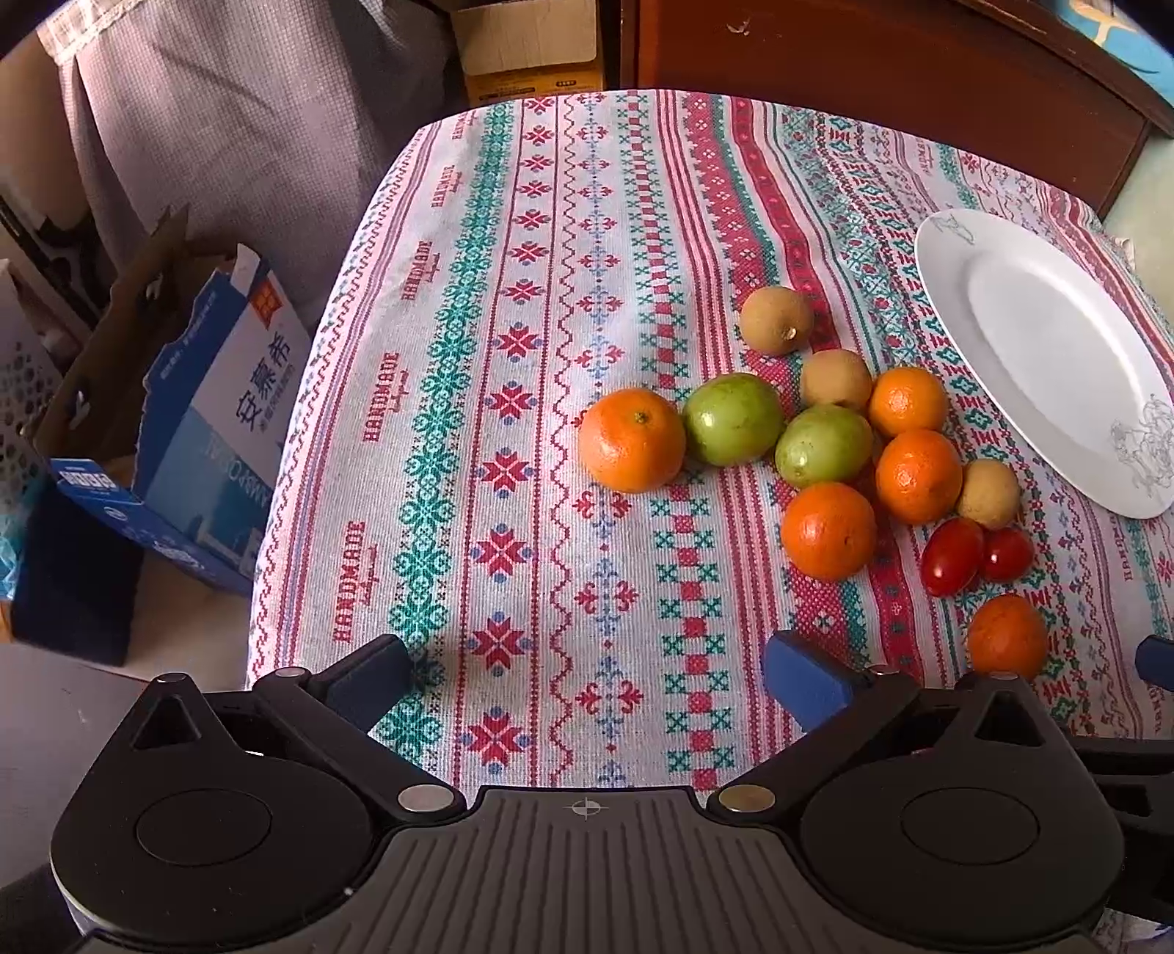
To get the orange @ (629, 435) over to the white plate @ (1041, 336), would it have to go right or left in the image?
right
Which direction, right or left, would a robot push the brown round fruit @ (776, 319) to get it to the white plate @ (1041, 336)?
right
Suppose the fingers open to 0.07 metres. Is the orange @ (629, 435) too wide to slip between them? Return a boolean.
False
